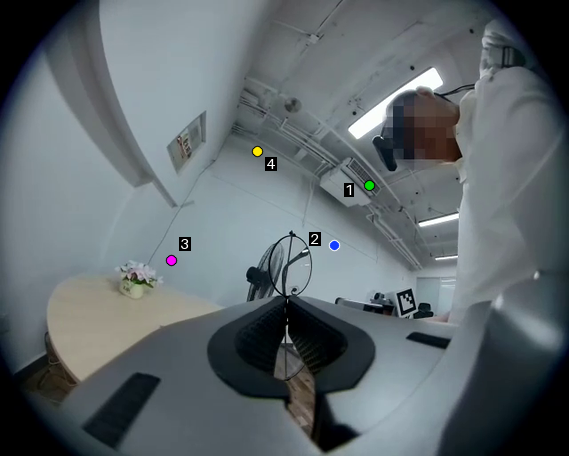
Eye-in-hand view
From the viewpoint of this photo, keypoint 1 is 211 centimeters away.
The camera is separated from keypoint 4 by 217 centimeters.
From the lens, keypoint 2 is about 262 centimeters away.
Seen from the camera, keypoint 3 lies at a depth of 134 centimeters.
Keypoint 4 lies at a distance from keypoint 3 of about 217 centimeters.
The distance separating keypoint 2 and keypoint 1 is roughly 136 centimeters.
